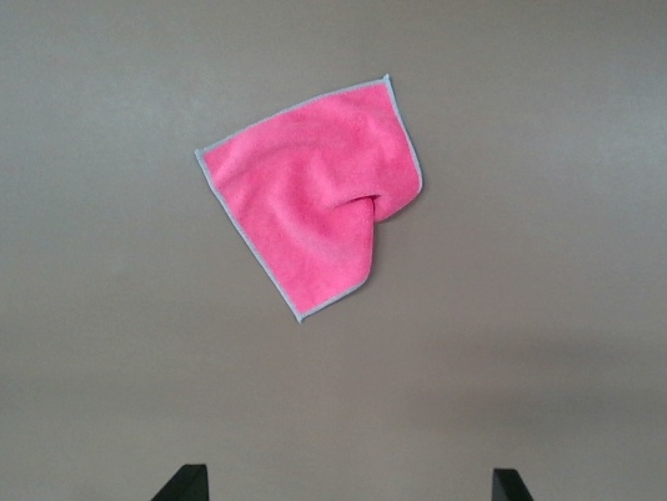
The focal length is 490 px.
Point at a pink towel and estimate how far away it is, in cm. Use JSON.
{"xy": [304, 181], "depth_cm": 56.2}
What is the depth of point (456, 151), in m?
0.562
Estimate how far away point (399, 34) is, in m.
0.537
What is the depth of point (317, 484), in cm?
63.6
